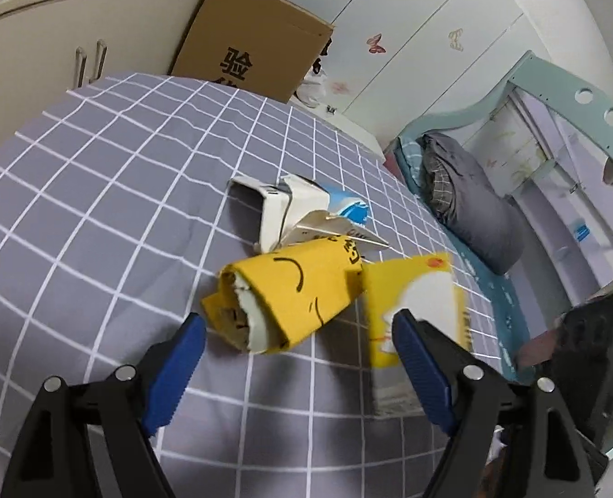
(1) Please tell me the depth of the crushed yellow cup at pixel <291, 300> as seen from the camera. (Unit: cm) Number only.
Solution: 12.2
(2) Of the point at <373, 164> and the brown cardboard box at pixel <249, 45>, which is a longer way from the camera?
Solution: brown cardboard box at pixel <249, 45>
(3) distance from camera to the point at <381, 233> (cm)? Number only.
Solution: 29.0
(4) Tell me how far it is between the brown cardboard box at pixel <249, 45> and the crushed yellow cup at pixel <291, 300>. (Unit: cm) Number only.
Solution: 93.2
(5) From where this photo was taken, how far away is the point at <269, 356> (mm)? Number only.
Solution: 144
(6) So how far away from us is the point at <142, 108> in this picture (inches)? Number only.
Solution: 7.6
